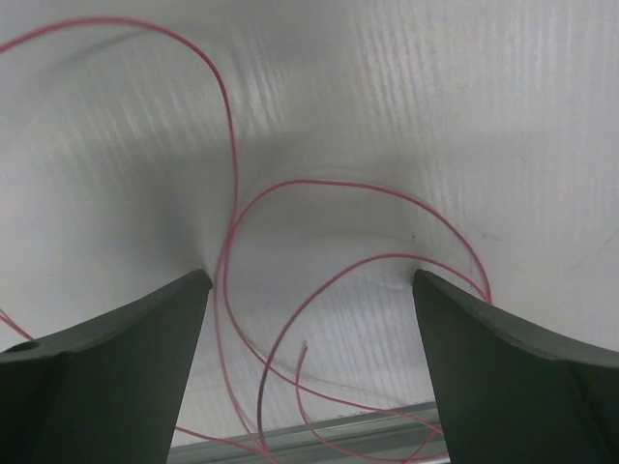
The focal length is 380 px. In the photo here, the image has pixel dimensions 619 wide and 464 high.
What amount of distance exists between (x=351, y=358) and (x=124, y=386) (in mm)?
108

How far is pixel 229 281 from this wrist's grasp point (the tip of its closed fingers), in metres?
0.03

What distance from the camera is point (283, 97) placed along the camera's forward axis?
0.13 metres

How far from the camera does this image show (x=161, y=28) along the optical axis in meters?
0.12

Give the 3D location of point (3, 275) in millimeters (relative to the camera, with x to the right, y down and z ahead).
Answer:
(-123, 18, 149)

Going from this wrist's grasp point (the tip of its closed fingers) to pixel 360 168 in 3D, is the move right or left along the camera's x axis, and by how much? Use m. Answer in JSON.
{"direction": "right", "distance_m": 0.020}

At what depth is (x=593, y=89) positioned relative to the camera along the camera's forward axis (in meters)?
0.13

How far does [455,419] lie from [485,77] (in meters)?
0.11

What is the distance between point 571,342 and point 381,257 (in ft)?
0.25

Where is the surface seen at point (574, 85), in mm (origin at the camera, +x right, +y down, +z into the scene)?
(90, -50, 126)

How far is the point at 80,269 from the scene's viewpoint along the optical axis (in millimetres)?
149

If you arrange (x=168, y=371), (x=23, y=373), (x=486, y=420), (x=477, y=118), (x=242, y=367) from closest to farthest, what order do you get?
1. (x=23, y=373)
2. (x=486, y=420)
3. (x=168, y=371)
4. (x=477, y=118)
5. (x=242, y=367)

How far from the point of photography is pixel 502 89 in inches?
4.99

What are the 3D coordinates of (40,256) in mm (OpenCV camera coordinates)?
(-106, 10, 146)

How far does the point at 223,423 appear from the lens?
0.600 ft

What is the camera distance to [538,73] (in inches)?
4.90

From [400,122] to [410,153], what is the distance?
1.2 centimetres

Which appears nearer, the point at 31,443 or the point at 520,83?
the point at 31,443

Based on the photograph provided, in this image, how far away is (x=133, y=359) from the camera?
8.9 centimetres

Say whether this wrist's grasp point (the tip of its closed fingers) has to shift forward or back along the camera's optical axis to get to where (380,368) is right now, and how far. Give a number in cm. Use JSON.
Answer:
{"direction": "forward", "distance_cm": 2.3}

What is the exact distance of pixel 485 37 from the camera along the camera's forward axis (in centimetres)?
12.0

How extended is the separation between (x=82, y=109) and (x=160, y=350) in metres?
0.09

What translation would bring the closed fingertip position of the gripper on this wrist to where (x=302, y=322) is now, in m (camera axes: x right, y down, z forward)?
(-0.002, 0.021, 0.012)

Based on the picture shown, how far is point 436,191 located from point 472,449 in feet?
0.28

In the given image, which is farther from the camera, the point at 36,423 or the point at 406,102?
the point at 406,102

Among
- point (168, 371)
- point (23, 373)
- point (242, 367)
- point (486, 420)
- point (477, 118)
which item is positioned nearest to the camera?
point (23, 373)

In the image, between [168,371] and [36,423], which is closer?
[36,423]
